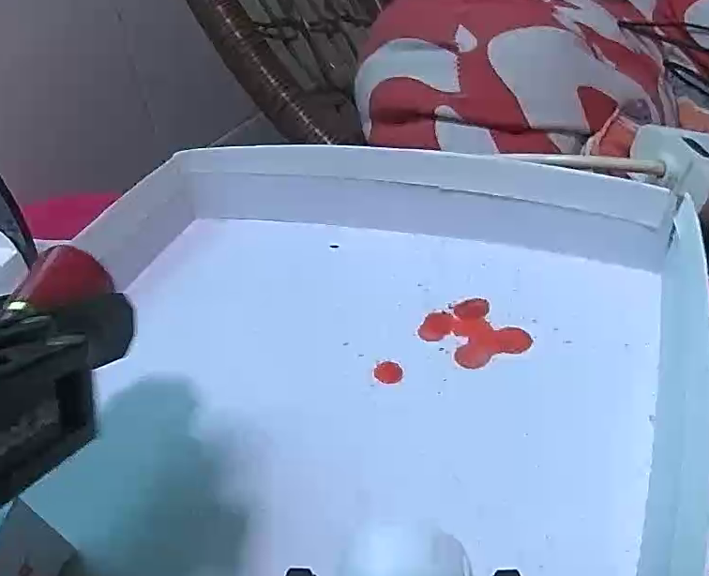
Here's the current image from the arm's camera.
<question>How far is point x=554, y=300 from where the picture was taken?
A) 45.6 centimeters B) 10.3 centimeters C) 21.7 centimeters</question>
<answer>C</answer>
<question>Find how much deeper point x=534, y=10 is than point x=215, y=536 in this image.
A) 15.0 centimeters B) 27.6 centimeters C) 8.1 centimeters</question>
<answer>A</answer>
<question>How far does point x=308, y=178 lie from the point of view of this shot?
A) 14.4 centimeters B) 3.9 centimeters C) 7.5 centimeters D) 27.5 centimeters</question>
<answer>D</answer>
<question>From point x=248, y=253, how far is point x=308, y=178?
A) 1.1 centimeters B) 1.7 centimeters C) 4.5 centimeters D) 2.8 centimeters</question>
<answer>C</answer>
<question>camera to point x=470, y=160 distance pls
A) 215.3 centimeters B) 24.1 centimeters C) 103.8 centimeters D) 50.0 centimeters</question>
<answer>B</answer>
